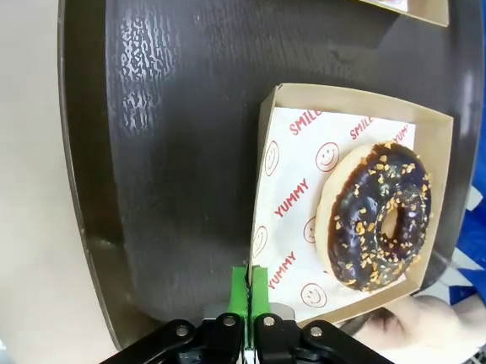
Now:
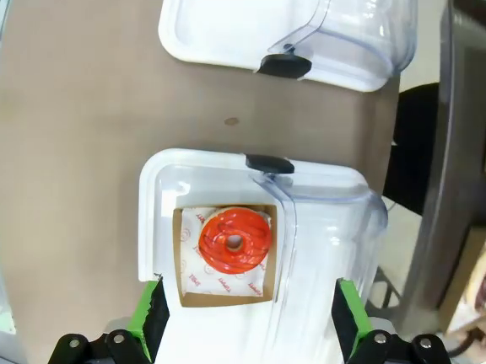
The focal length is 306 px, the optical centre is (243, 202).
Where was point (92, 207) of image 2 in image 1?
[39, 209]
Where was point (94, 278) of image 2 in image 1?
[61, 280]
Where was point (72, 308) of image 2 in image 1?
[49, 314]
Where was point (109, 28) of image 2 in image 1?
[18, 18]
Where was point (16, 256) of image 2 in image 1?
out of view
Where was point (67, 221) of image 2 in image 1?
[20, 228]
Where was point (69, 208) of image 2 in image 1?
[18, 215]
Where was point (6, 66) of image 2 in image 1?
out of view
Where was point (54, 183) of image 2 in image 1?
out of view
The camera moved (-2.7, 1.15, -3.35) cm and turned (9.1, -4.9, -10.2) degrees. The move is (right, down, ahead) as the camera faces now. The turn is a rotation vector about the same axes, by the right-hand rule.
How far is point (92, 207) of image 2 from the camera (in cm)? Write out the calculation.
In image 1: (39, 209)
Lens distortion: too large to triangulate
Estimated depth ≈ 38.2 cm
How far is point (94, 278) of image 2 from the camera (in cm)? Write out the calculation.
In image 1: (61, 280)
Lens distortion: too large to triangulate
Estimated depth ≈ 40.8 cm
